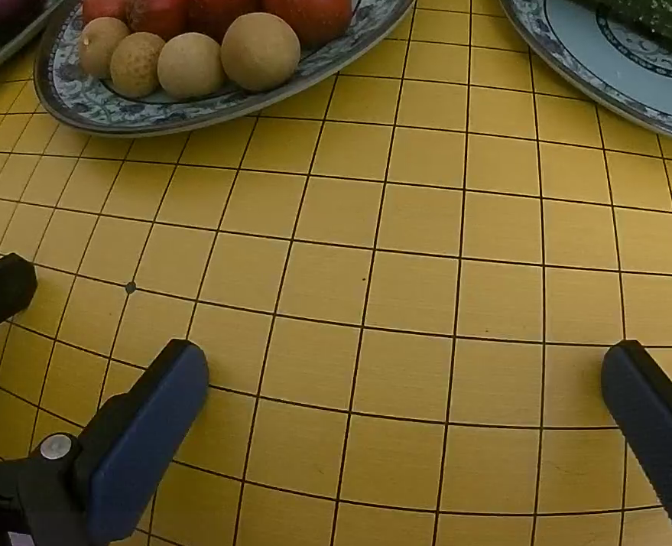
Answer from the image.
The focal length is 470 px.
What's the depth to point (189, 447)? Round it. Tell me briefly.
That's 11 centimetres.

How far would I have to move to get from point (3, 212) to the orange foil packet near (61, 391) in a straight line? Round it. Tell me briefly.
I can't spot any orange foil packet.

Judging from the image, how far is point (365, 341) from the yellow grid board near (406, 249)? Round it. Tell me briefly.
3 centimetres or so.

